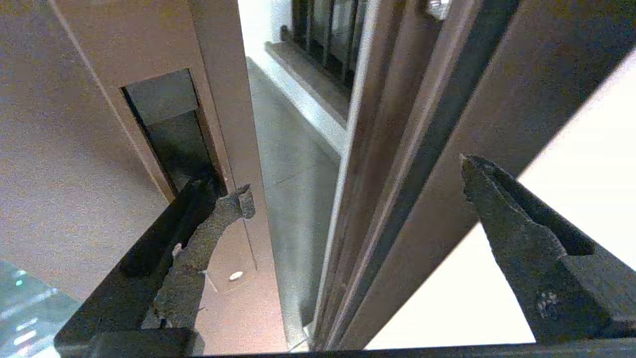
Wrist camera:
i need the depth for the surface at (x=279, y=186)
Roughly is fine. 52 in from the camera.
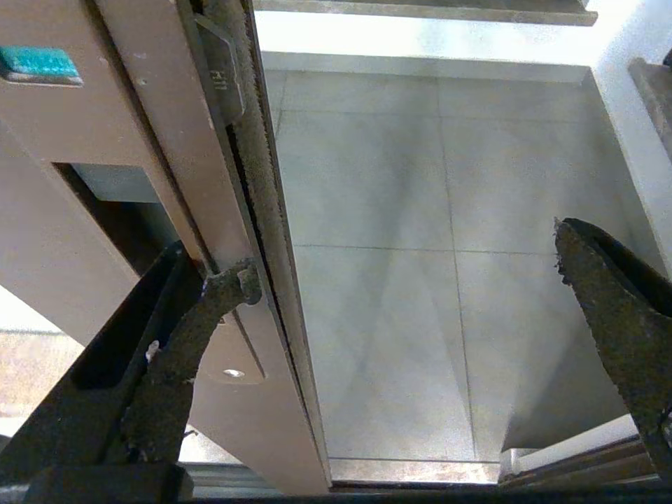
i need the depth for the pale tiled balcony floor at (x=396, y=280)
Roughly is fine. 50 in from the camera.
